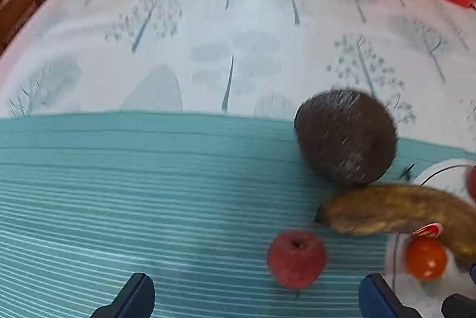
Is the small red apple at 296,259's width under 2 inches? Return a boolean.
True
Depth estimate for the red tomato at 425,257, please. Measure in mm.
Around 159 millimeters.
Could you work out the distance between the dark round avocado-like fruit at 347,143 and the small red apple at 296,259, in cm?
Approximately 6.8 centimeters.
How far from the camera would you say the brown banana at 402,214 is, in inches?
Depth: 6.3 inches.
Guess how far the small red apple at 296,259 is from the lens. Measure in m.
Maybe 0.150 meters.
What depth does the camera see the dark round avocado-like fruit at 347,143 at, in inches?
Depth: 6.0 inches.
